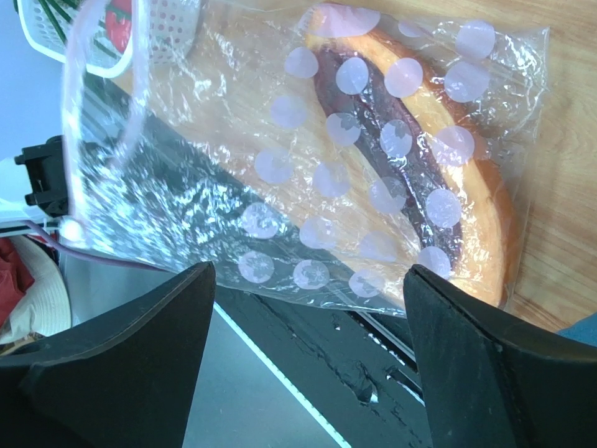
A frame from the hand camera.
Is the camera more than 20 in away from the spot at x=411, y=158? No
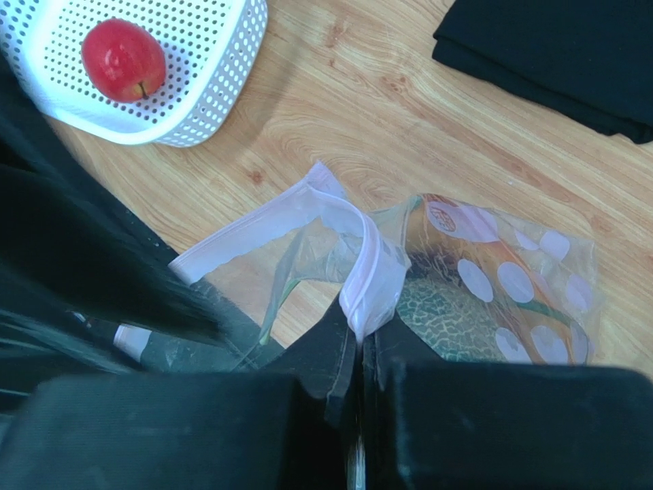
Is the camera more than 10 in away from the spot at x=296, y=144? Yes
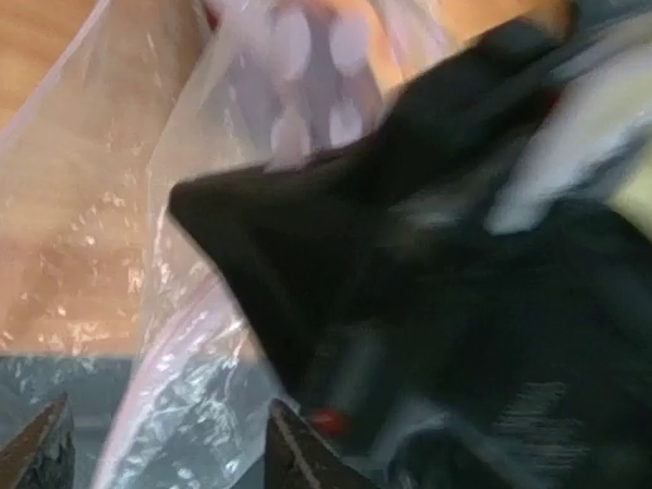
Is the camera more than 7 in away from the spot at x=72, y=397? Yes
